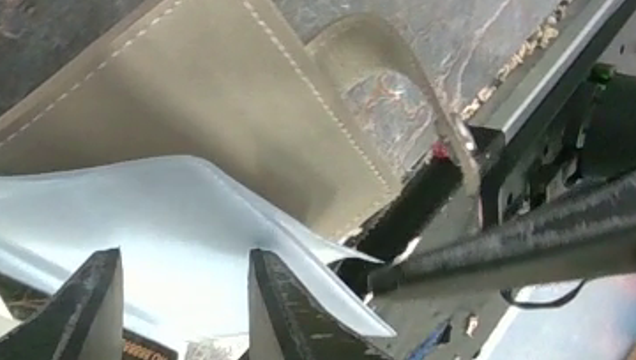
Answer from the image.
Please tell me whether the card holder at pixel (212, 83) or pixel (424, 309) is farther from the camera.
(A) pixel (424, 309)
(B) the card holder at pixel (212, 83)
A

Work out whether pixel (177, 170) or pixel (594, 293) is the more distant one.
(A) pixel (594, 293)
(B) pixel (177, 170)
A

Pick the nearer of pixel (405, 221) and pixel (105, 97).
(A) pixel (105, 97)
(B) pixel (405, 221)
A

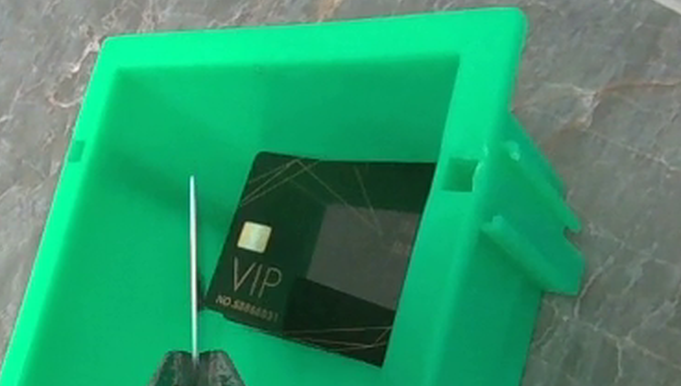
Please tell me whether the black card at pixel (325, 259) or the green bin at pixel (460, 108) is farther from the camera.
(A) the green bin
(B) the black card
B

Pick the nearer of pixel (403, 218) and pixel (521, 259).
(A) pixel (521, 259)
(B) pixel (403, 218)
A

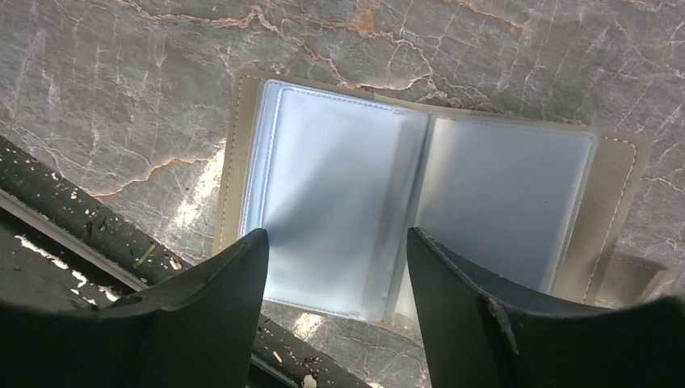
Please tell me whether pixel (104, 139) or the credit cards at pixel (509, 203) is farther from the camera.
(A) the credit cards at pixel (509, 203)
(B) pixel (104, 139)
B

